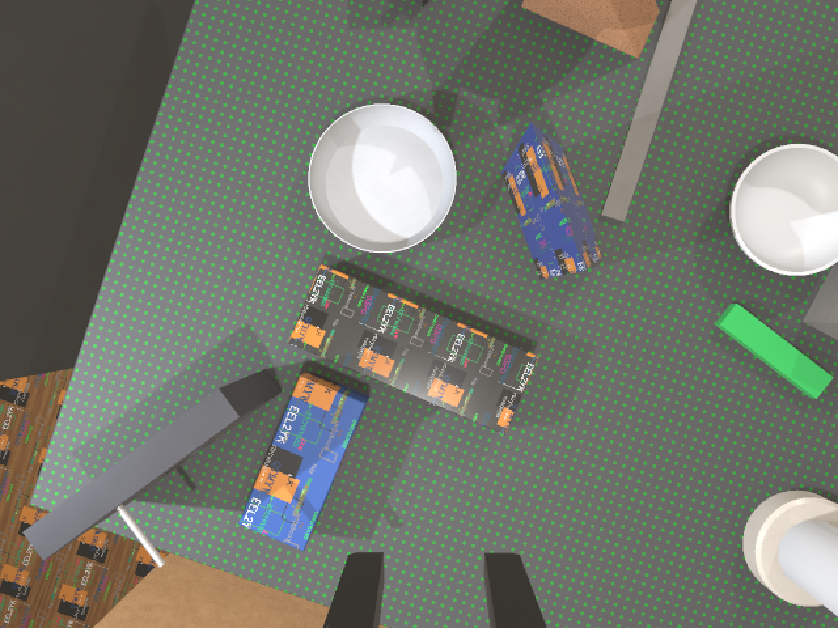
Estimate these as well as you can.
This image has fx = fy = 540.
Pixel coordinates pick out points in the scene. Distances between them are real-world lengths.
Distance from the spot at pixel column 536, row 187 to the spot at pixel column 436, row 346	0.143m
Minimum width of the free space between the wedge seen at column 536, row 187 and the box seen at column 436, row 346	0.060m
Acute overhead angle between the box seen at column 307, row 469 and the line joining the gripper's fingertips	67°
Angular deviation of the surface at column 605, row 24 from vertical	0°
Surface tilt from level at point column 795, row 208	0°
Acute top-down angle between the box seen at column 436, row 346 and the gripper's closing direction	23°
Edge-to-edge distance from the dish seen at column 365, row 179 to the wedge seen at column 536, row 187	0.040m
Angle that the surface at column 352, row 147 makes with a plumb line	90°
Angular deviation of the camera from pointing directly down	1°
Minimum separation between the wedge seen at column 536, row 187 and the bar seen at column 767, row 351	0.109m
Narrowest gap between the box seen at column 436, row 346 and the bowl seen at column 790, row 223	0.182m
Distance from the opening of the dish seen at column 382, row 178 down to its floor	0.022m
